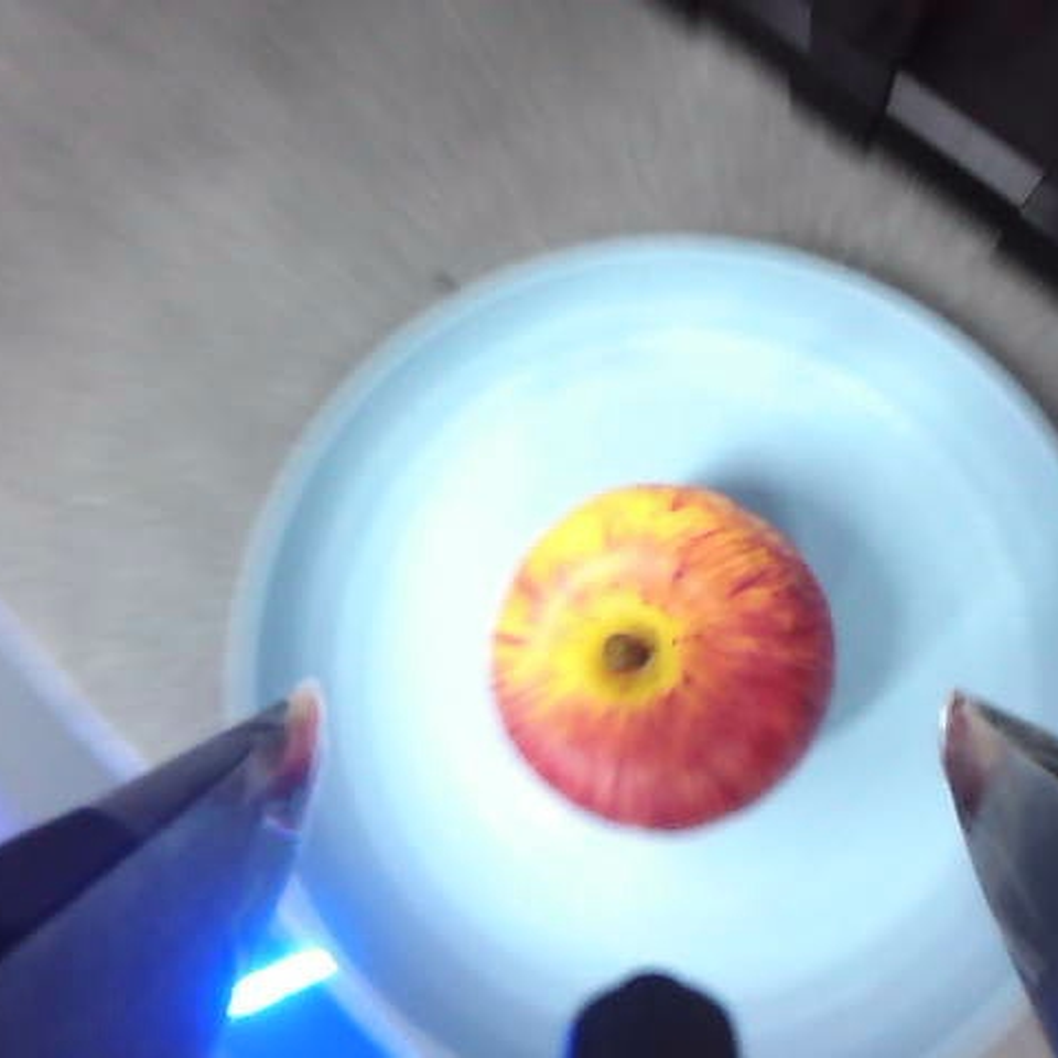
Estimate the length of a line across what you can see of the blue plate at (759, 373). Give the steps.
Physical span: about 16.8 cm
Opposite edges: (684, 239), (684, 977)
Apparent span = 977 - 239 = 738 px
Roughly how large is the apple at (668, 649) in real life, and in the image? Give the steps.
Physical span: about 6.2 cm
Opposite edges: (542, 776), (782, 536)
Apparent span = sqrt((782 - 542)^2 + (776 - 536)^2) = 339 px
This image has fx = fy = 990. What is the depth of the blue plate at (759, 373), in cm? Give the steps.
Distance = focal length * physical span / apparent span = 990 * 16.8 / 738 = 22.5 cm
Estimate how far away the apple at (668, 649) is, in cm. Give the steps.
Distance = focal length * physical span / apparent span = 990 * 6.2 / 339 = 18.1 cm
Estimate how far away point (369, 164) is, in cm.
25.5
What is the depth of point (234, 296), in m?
0.258
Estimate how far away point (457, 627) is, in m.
0.245
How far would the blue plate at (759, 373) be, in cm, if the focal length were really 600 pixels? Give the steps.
Distance = focal length * physical span / apparent span = 600 * 16.8 / 738 = 13.7 cm
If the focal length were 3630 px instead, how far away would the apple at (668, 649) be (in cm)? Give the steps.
Distance = focal length * physical span / apparent span = 3630 * 6.2 / 339 = 66.4 cm
